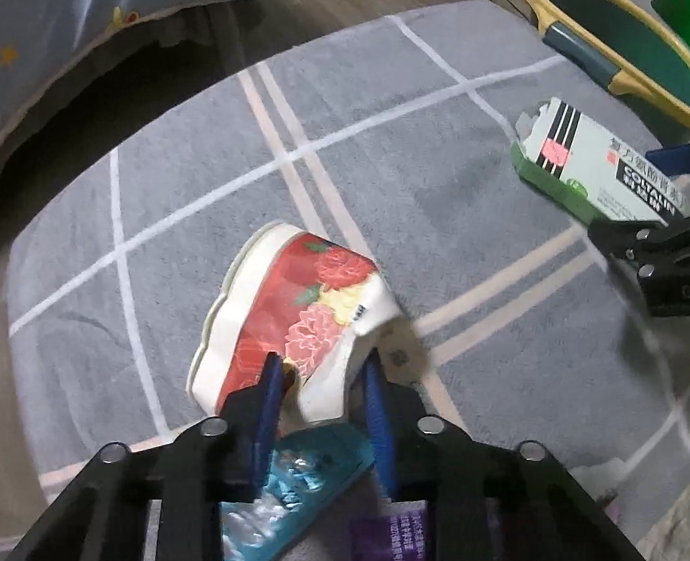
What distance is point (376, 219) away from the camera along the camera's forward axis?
0.552 ft

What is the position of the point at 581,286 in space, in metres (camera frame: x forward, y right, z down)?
(0.145, 0.122, 0.003)

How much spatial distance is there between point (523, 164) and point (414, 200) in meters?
0.06

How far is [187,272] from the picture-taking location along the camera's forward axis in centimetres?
16.9

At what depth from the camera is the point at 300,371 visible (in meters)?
0.12

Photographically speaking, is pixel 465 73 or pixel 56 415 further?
pixel 465 73

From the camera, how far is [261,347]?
125 millimetres

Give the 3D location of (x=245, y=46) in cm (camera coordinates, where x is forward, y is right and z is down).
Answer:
(57.8, -20.3, -49.7)

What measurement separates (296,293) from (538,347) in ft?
0.37

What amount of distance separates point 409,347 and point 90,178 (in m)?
0.25

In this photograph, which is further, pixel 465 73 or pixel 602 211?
pixel 465 73

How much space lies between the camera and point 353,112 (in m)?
0.19

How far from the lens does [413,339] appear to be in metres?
0.15

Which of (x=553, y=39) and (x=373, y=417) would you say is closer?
(x=373, y=417)

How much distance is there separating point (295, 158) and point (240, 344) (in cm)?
11.1

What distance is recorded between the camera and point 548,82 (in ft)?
0.61

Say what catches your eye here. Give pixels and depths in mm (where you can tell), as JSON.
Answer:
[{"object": "box", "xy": [595, 160], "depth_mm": 140}, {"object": "crushed paper cup", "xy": [302, 310], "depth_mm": 124}, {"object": "purple wrapper", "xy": [390, 550], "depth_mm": 100}, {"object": "grey rug", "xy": [379, 133], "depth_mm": 185}, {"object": "patterned quilt", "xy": [18, 49]}, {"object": "blue foil packet", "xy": [292, 488], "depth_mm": 122}]

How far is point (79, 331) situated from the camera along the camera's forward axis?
16.3cm
